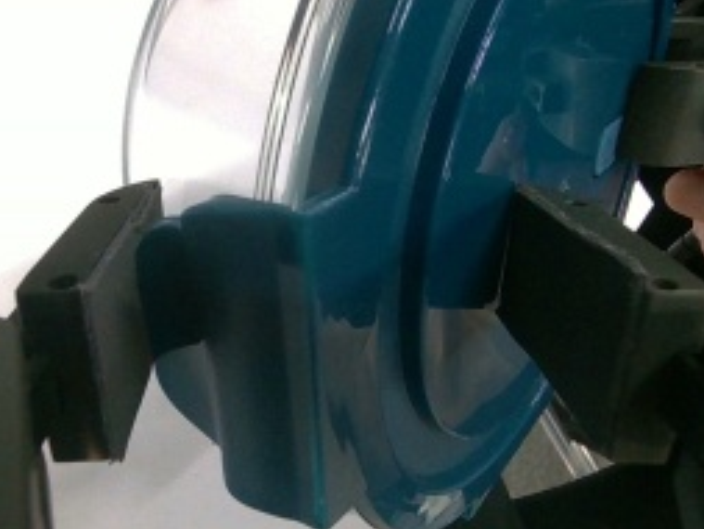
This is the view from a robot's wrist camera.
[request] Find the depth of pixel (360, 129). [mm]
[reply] Pixel (360, 129) has a depth from the camera of 77 mm.
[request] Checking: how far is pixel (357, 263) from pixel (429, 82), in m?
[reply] Measured point to point, pixel (357, 263) and pixel (429, 82) are 0.026 m apart.
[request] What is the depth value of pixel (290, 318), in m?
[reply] In this image, the depth of pixel (290, 318) is roughly 0.078 m.
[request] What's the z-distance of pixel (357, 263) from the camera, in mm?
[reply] Pixel (357, 263) is at a depth of 81 mm.
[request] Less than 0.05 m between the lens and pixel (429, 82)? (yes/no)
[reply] No.
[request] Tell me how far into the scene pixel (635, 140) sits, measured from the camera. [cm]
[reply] In this image, the depth of pixel (635, 140) is roughly 15.3 cm.
